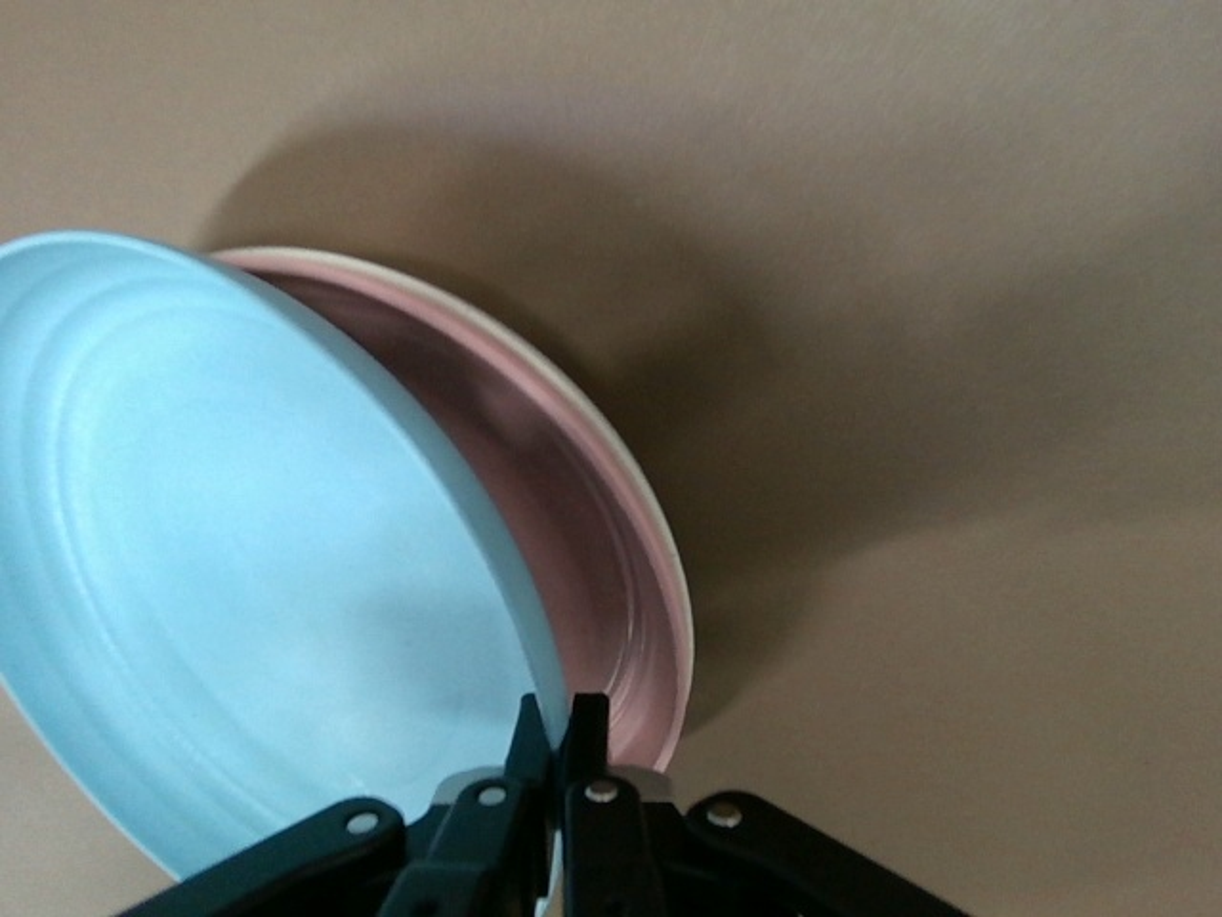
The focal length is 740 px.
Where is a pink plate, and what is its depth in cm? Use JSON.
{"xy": [611, 574], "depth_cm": 18.2}
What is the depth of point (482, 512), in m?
0.13
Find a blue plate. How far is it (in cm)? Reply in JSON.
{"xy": [249, 593], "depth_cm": 18.2}
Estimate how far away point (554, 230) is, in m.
0.17
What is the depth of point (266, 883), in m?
0.10
